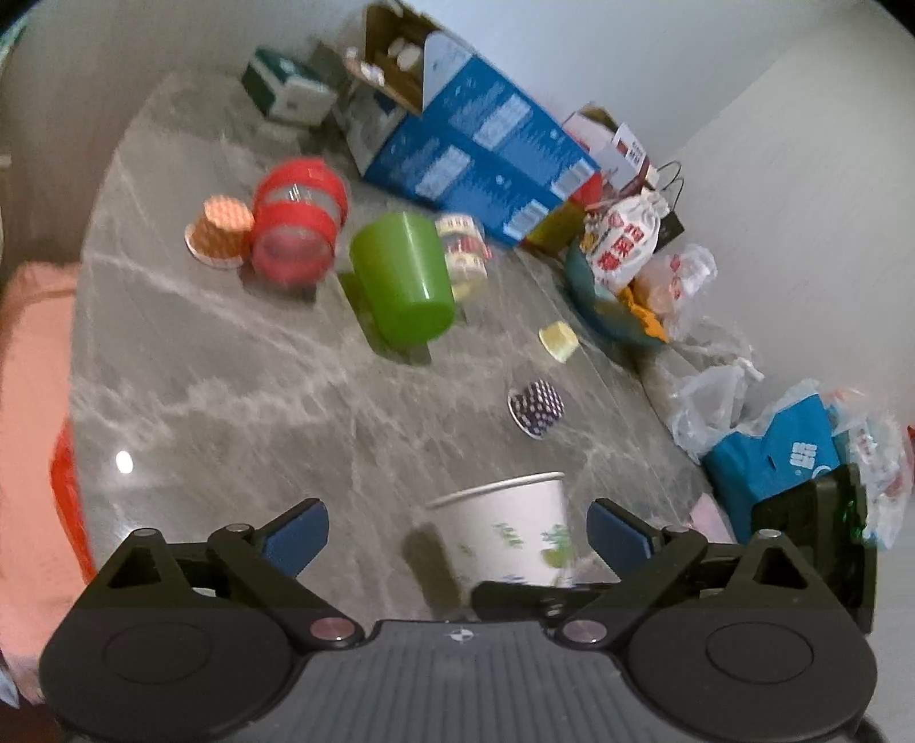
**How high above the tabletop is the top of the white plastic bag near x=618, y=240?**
It reaches 0.211 metres.

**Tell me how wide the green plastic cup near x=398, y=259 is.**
Best guess: 0.059 metres.

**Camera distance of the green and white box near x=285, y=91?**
I'd say 0.367 metres.

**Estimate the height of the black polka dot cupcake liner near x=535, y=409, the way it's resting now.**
Its top is 0.029 metres up.

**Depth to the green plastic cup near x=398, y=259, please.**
About 0.272 metres from the camera.

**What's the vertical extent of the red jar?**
It stands 0.066 metres high.

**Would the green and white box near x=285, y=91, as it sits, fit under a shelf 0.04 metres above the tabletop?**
no

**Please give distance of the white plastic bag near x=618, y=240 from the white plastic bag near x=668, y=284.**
Roughly 0.120 metres.

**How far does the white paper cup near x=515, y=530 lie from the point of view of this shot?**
That's 0.172 metres.

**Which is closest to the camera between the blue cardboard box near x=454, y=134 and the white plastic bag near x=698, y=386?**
That would be the blue cardboard box.

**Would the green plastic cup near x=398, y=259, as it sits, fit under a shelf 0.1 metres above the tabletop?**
yes

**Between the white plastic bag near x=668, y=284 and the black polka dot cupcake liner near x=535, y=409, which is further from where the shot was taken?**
The white plastic bag is farther.

